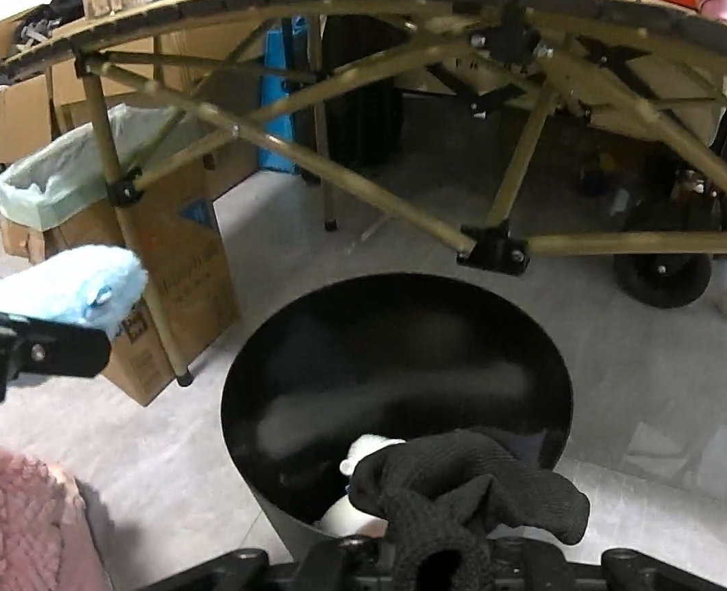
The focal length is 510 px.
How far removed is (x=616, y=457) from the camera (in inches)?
21.52

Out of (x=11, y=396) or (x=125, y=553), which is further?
(x=11, y=396)

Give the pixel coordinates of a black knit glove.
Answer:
(474, 498)

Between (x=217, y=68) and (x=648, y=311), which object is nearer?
(x=217, y=68)

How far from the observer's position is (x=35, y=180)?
612mm

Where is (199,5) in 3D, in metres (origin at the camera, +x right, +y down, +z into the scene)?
(-0.094, -0.165, 0.238)

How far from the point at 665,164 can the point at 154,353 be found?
1.174m

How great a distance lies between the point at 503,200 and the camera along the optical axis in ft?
1.230

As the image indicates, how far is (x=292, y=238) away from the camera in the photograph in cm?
99.0

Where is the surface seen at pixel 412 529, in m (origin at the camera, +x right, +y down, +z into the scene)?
(0.010, 0.049, 0.099)

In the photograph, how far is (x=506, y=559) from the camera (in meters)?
0.093

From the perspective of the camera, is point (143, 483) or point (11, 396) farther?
point (11, 396)

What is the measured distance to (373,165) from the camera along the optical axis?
1219mm

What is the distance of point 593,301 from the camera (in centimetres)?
78.1

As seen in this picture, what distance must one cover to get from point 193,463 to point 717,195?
848 mm

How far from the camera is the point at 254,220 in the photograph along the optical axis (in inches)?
41.85

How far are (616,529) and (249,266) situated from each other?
0.741 m

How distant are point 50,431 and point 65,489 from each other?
0.657 feet
